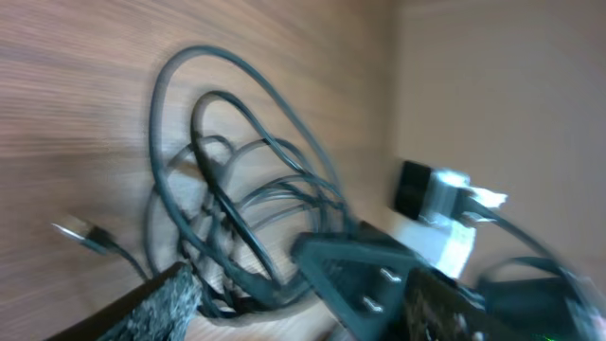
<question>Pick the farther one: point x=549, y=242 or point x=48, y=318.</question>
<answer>Point x=549, y=242</answer>
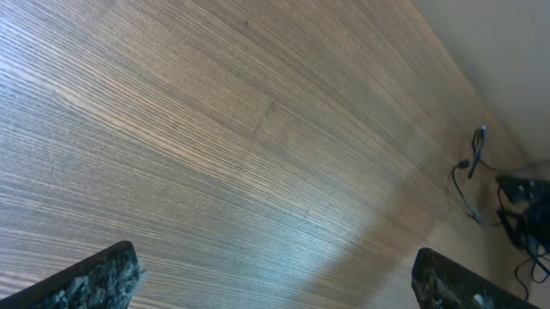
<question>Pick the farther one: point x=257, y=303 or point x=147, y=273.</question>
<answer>Point x=257, y=303</answer>
